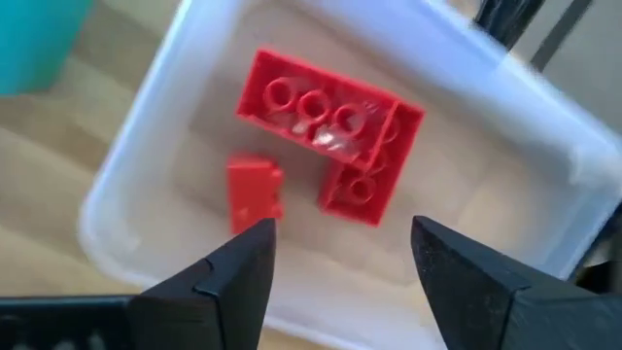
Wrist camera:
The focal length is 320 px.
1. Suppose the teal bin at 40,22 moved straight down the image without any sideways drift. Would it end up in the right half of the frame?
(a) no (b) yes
a
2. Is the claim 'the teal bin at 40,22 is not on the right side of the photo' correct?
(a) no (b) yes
b
